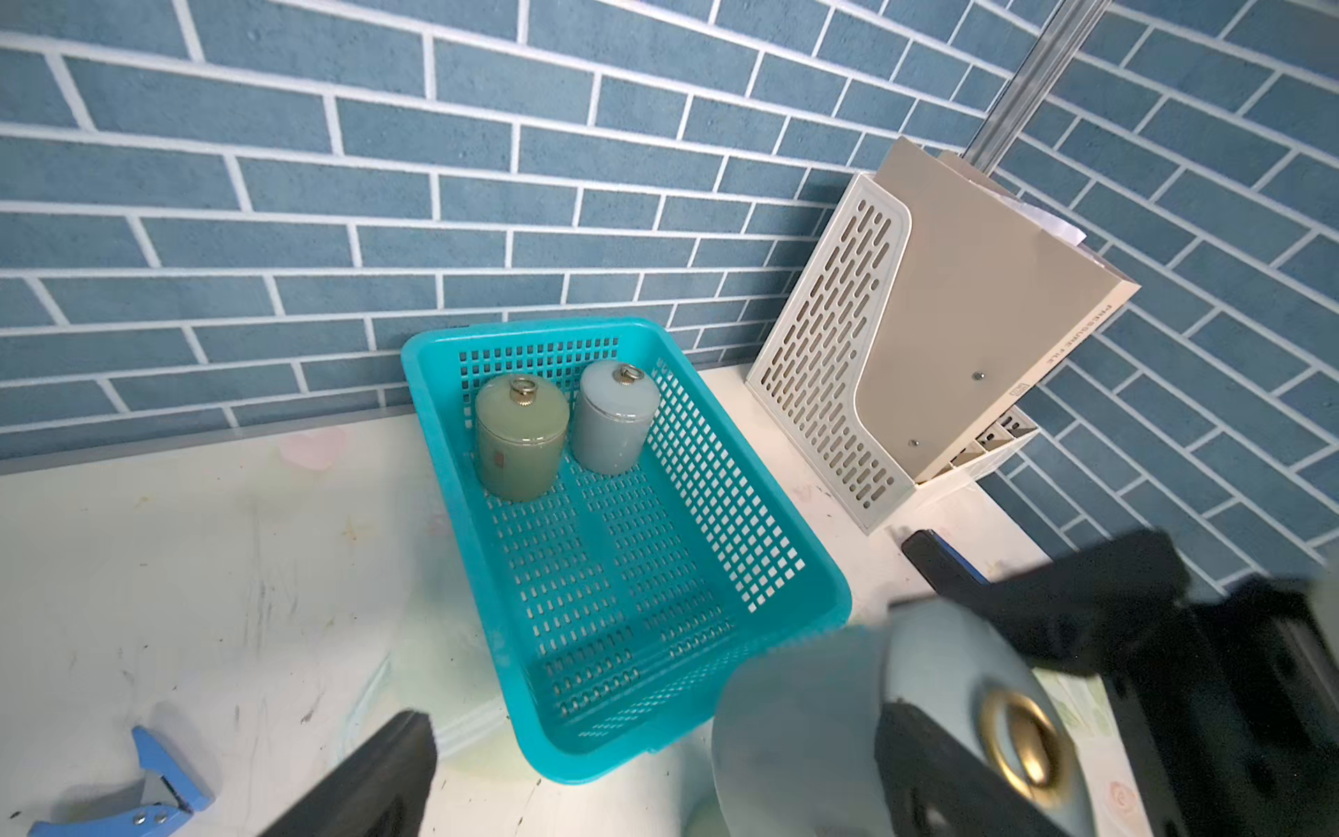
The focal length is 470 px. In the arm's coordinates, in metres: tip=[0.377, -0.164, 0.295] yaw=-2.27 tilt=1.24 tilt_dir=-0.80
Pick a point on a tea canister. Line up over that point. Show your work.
Tea canister: at (523, 413)
Spot straight below the gripper: below the image
Error right in the image ~ -0.060 m
Error up in the image ~ 0.267 m
Image right, in the arm's axes = (cos(yaw), sin(yaw)) = (cos(-2.27), sin(-2.27)) = (-0.644, -0.765)
Image up, in the arm's axes = (-sin(yaw), cos(yaw)) = (0.765, -0.644)
Move = error right * image right + error up * image up = -0.060 * (-0.644, -0.765) + 0.267 * (0.765, -0.644) = (0.243, -0.126) m
Goal = tip + move = (0.377, -0.164) + (0.243, -0.126) = (0.620, -0.290) m
Distance to move = sqrt(0.243**2 + (-0.126)**2) = 0.274 m
Lined up before moving (within 0.02 m)? 0.274 >= 0.02, so no
